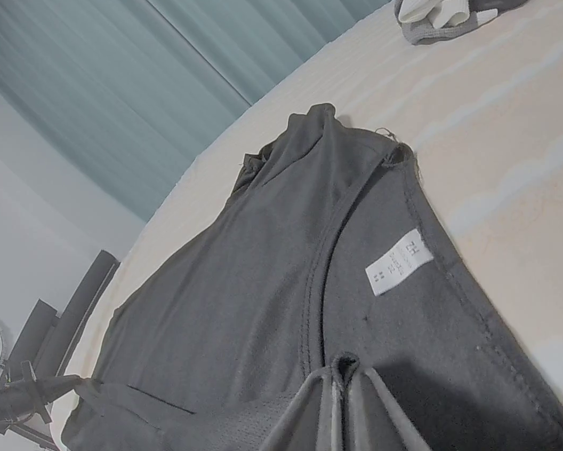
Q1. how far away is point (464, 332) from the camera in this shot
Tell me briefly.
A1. Looks like 7.7 cm.

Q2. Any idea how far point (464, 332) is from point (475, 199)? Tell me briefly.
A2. Approximately 6.6 cm.

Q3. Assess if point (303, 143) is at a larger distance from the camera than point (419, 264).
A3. Yes.

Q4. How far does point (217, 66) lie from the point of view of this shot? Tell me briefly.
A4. 149.2 cm from the camera.

